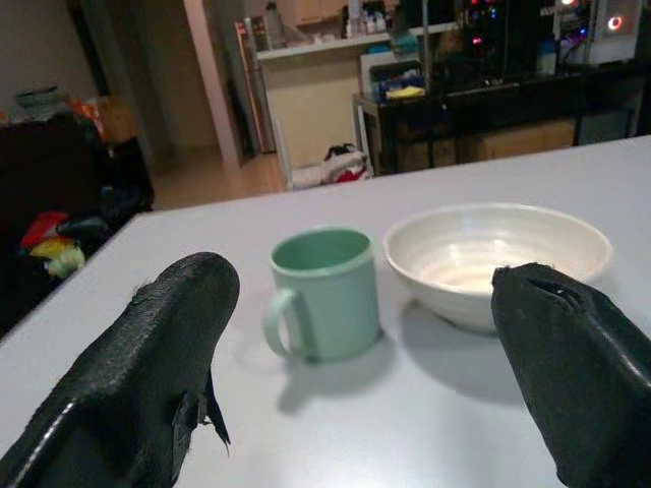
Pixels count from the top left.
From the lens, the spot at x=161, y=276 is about 8.2 cm away.
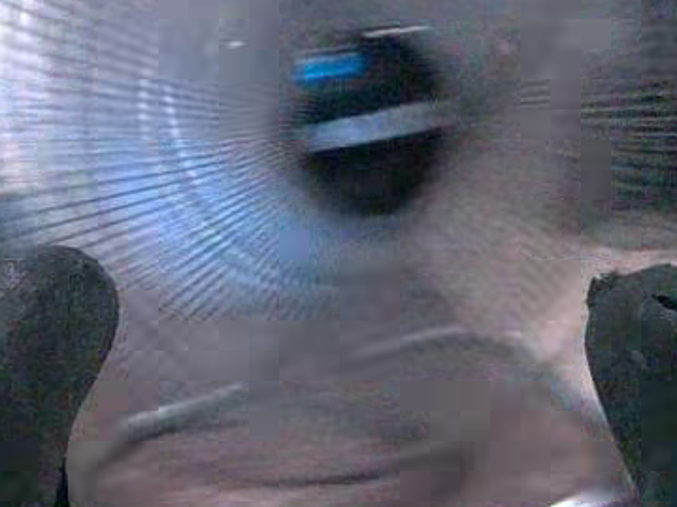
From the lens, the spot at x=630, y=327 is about 9.3 cm away.
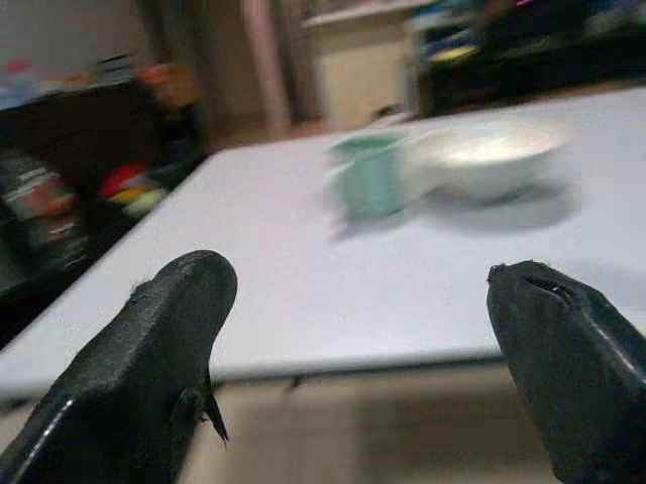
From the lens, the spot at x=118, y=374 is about 5.7 cm away.
